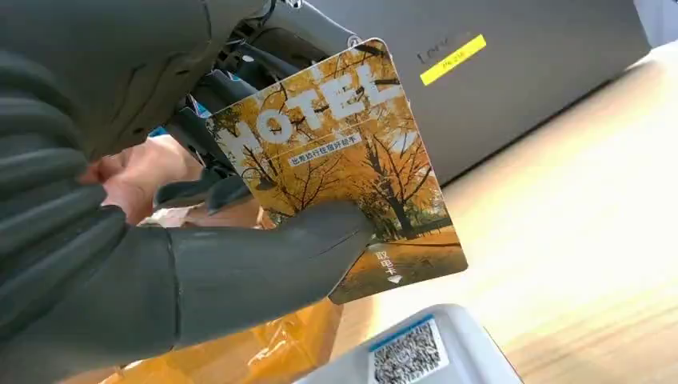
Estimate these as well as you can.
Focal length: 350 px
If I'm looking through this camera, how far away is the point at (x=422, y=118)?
36.6cm
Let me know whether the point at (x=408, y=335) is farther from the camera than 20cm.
no
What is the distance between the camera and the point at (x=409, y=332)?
10.4cm
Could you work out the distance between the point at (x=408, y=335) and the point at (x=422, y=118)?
29.9cm
